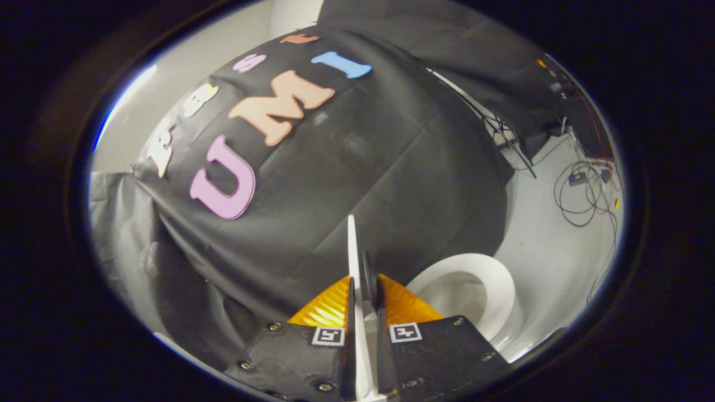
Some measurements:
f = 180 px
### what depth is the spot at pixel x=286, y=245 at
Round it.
0.60 m

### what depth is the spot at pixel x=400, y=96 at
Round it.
0.61 m

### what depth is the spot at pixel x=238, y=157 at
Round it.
0.55 m

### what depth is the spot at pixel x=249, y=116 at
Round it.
0.54 m

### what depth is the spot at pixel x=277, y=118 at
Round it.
0.56 m

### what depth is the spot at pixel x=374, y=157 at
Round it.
0.62 m

